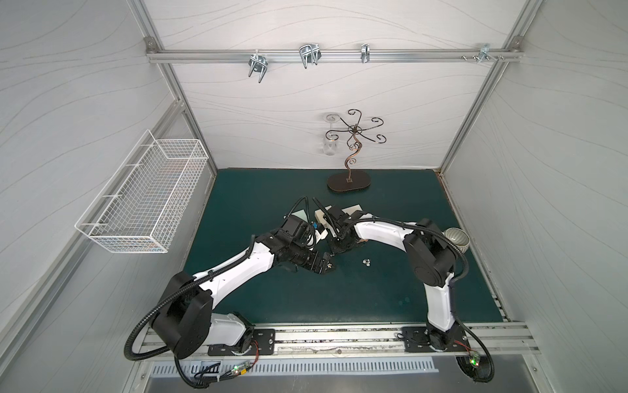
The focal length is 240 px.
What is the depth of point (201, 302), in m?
0.415
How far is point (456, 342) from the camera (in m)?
0.747
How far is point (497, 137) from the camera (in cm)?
91.3
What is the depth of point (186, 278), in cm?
44.3
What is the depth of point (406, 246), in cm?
52.5
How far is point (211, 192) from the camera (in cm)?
115.0
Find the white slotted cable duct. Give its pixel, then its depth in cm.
(418, 365), 71.7 cm
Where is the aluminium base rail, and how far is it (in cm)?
(474, 339), 72.6 cm
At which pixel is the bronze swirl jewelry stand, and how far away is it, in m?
(356, 139), 0.988 m
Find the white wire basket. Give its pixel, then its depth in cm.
(169, 180), 76.0 cm
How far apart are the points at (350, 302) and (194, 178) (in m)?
0.658
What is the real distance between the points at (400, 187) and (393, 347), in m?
0.699
